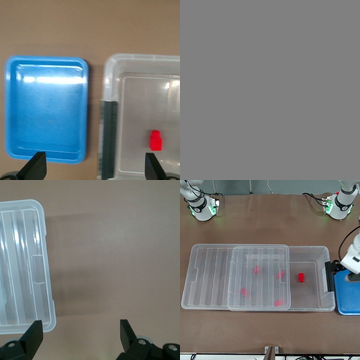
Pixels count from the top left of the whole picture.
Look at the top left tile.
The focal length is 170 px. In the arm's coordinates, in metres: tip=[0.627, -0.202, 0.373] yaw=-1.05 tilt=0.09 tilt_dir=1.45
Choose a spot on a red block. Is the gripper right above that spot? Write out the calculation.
Red block: pixel (155, 140)
Going straight down, the gripper lands at: (108, 124)
Error right in the image ≈ 0.131 m
Error up in the image ≈ -0.074 m
Image right, in the arm's axes = (cos(yaw), sin(yaw)) = (cos(-1.05), sin(-1.05)) = (0.498, -0.867)
Image up, in the arm's axes = (-sin(yaw), cos(yaw)) = (0.867, 0.498)
Move = error right * image right + error up * image up = 0.131 * (0.498, -0.867) + (-0.074) * (0.867, 0.498) = (0.001, -0.150) m
Target = tip + move = (0.627, -0.202) + (0.001, -0.150) = (0.628, -0.352) m
Length of the move = sqrt(0.001^2 + (-0.150)^2) = 0.150 m
Lined up (within 0.02 m)? 0.150 >= 0.02, so no
